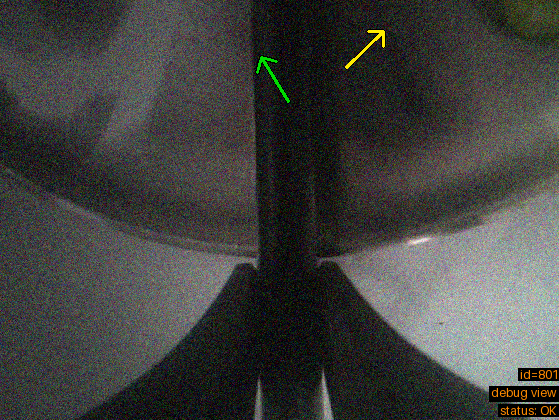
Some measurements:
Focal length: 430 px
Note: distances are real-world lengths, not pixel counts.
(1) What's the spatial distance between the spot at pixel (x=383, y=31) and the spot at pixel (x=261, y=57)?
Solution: 32 mm.
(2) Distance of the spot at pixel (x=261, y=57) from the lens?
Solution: 107 mm.
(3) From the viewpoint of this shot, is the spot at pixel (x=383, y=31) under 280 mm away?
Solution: Yes.
